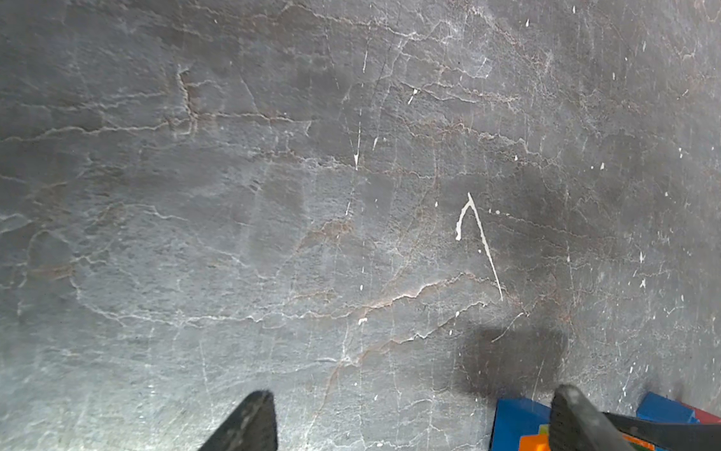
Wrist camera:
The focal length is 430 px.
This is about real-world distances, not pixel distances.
how far is it the spot at column 300, row 192 to the spot at column 221, row 115
0.040 m
What's the distance from my viewpoint to the spot at column 356, row 114?
0.185 m
nearer the camera? the spot at column 319, row 362 or the spot at column 221, row 115
the spot at column 221, row 115
Does the spot at column 492, row 38 or the spot at column 401, row 37 sit farther from the camera?
the spot at column 492, row 38
Estimate the distance that separates the spot at column 492, row 38 and the spot at column 401, row 37.
0.067 m
